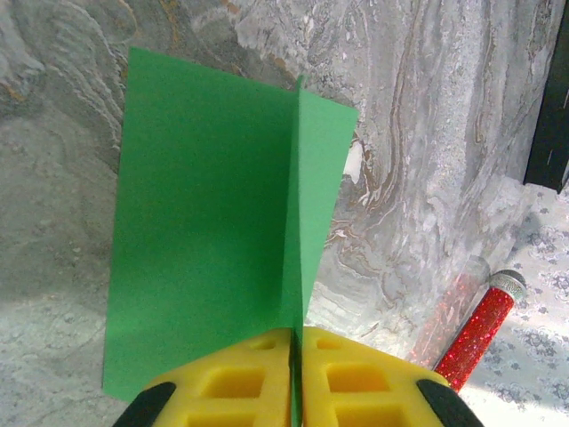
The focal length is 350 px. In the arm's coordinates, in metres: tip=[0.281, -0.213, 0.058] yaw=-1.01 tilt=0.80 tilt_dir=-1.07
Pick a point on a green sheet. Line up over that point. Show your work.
Green sheet: pixel (232, 159)
Spot straight below the gripper: (213, 283)
Error right in the image ≈ 0.012 m
Error up in the image ≈ 0.040 m
Image right, in the arm's axes = (cos(yaw), sin(yaw)) = (cos(-1.01), sin(-1.01)) = (0.532, -0.847)
Image up, in the arm's axes = (-sin(yaw), cos(yaw)) = (0.847, 0.532)
Move = error right · image right + error up · image up = 0.012 · (0.532, -0.847) + 0.040 · (0.847, 0.532) = (0.040, 0.011) m
New position = tip + move = (0.281, -0.213) + (0.040, 0.011) = (0.321, -0.202) m
Distance to move = √(0.040² + 0.011²) = 0.041 m
Lined up already (within 0.02 m)? 0.041 ≥ 0.02, so no
